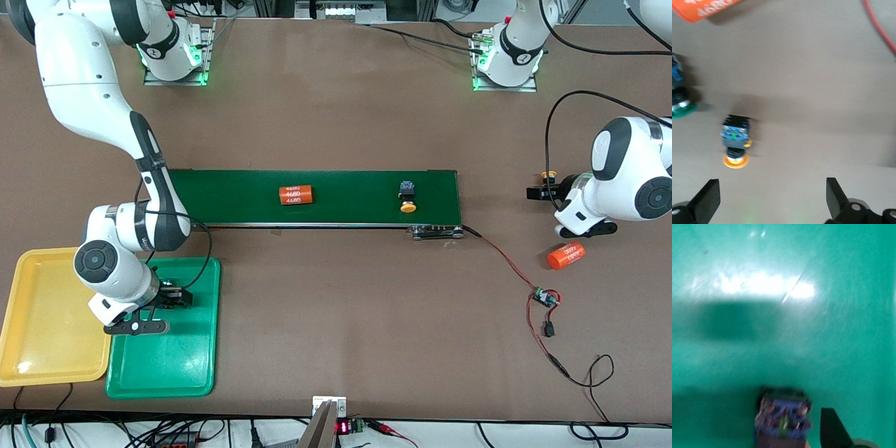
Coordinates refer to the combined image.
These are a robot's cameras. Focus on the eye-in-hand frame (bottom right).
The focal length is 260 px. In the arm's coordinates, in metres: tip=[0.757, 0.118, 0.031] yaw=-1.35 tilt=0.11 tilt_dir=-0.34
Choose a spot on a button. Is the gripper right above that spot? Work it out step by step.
Button: pixel (782, 425)
Where the gripper would land: (745, 397)
Error right in the picture ≈ 0.024 m
Error up in the picture ≈ -0.009 m
Picture right, in the arm's axes = (cos(yaw), sin(yaw)) = (cos(-1.35), sin(-1.35)) = (0.219, -0.976)
Picture up, in the arm's axes = (-sin(yaw), cos(yaw)) = (0.976, 0.219)
Move = error right * picture right + error up * picture up = 0.024 * (0.219, -0.976) + (-0.009) * (0.976, 0.219) = (-0.004, -0.025) m
New position = tip + move = (0.757, 0.118) + (-0.004, -0.025) = (0.753, 0.093) m
Distance to move = sqrt((-0.004)^2 + (-0.025)^2) = 0.025 m
Lined up (within 0.02 m)? 0.025 >= 0.02, so no
